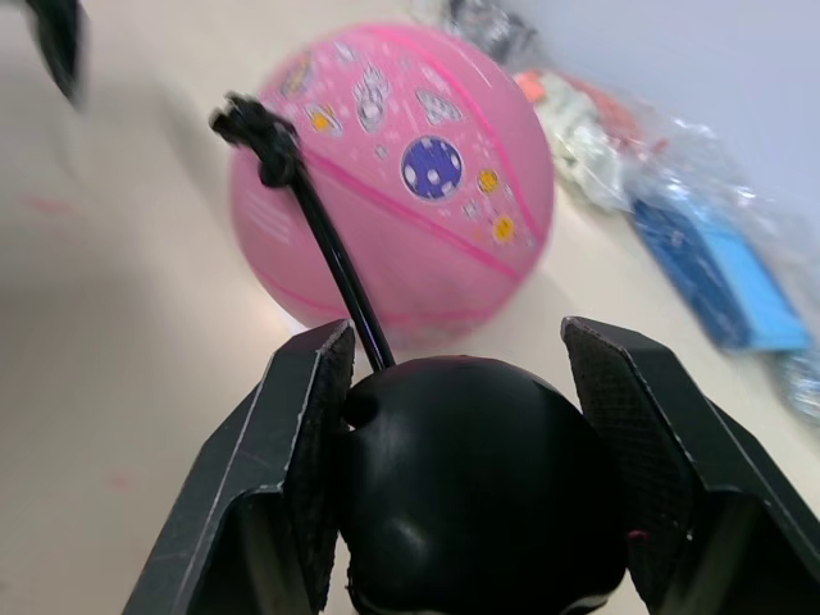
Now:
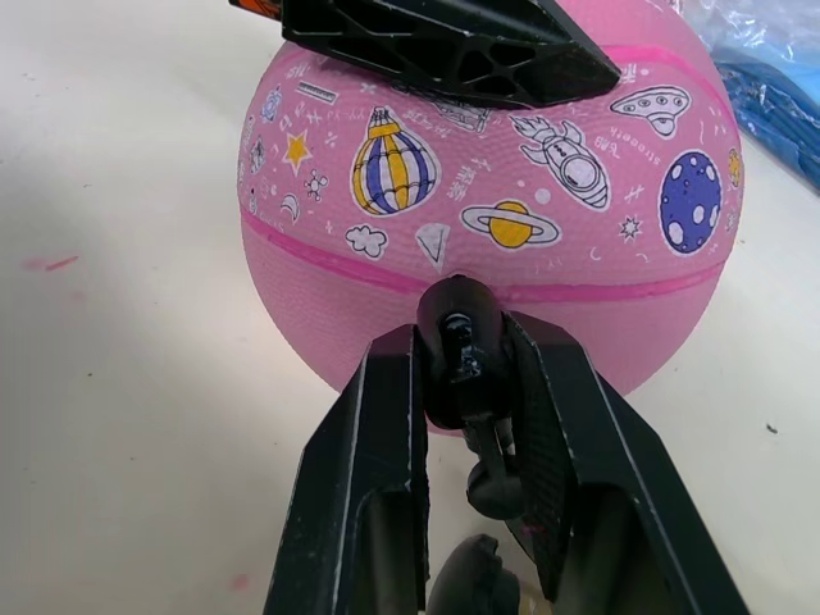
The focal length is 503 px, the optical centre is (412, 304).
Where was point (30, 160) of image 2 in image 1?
[61, 126]
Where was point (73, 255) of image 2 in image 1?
[71, 205]
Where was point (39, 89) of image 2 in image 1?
hidden
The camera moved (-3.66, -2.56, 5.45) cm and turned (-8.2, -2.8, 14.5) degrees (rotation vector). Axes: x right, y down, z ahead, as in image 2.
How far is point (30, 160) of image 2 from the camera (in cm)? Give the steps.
Same point in image 1: (61, 126)
Lens distortion: too large to triangulate
Depth by eye ~ 27.6 cm
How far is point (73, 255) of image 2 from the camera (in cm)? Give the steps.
Same point in image 1: (71, 205)
Lens distortion: small
With the camera's turn undone = (71, 205) rotated by (8.2, 2.8, -14.5) degrees = (75, 220)
Disparity in y = 220 - 255 = -35 px
Pixels from centre = 220 - 304 = -84 px
Depth = (focal length * move down - pixels from centre * move ahead) / disparity = (503 * (-2.56) - (-84) * 5.45) / (-35) = (-1287.68 - (-457.8)) / (-35) = -829.88 / (-35) = 23.7 cm
